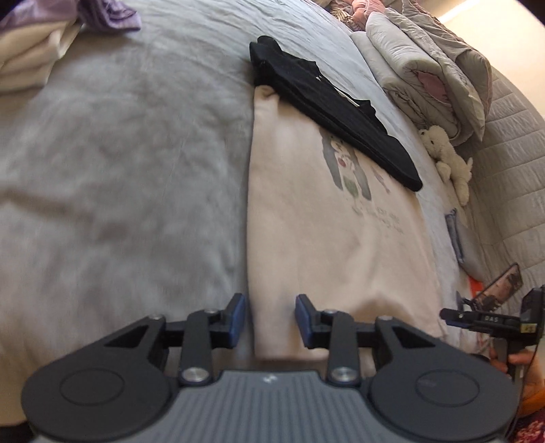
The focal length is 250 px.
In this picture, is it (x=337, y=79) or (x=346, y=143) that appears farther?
(x=337, y=79)

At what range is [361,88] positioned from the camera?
0.55m

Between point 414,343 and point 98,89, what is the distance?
263 millimetres

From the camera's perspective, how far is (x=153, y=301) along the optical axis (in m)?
0.13

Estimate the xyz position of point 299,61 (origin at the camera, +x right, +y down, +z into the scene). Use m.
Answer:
(0.053, -0.315, 0.367)

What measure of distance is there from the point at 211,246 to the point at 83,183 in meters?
0.10

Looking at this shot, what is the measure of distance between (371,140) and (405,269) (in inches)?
8.81

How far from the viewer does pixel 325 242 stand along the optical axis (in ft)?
0.74

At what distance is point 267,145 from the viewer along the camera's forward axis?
22.5 centimetres

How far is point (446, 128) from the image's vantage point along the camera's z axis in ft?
2.61

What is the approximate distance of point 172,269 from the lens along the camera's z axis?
5.70 inches

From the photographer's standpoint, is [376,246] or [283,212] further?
[376,246]

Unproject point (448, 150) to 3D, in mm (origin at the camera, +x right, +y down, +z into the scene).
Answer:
(626, -313, 686)

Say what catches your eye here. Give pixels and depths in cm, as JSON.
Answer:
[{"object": "cream shirt", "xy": [333, 245], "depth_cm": 23.2}]

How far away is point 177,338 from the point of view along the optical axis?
9.3cm

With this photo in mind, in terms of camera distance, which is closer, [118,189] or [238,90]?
[118,189]

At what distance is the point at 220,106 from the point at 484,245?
0.99m

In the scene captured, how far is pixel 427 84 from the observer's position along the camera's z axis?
0.65 m
